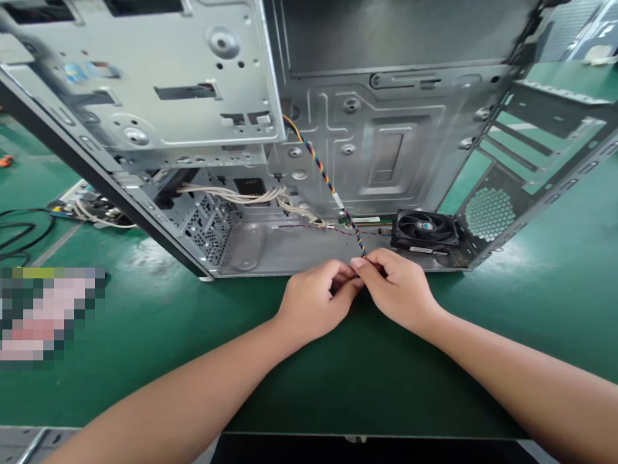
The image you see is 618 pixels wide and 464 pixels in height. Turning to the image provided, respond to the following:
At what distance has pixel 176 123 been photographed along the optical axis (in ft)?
0.523

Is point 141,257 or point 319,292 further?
point 141,257

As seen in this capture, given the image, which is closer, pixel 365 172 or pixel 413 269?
pixel 413 269

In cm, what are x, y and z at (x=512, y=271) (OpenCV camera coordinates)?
(30.3, 7.8, 36.2)

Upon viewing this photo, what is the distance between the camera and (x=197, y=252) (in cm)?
30.3

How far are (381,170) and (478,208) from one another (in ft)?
0.490

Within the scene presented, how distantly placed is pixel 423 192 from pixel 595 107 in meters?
0.226

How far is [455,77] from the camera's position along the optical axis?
25.3 cm

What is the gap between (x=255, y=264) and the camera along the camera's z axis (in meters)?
0.394

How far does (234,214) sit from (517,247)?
48.3 cm

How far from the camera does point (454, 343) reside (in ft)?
0.777

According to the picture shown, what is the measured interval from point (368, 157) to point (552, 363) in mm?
347

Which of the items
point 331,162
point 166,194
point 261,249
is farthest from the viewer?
point 261,249

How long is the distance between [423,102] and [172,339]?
1.614ft

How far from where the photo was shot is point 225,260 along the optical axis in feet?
1.289

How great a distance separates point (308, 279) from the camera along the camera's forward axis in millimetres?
270

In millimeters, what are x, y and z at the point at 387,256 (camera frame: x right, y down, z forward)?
(91, 38, 281)

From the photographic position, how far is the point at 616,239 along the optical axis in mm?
393

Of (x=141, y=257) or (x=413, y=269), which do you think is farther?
(x=141, y=257)

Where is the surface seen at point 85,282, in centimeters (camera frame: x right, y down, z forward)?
(-36.0, 10.8, 39.0)

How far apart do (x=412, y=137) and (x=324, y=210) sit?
0.199 m

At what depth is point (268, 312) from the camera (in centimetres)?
33.0

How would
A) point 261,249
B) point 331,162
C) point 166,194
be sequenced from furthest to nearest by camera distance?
point 261,249 → point 331,162 → point 166,194
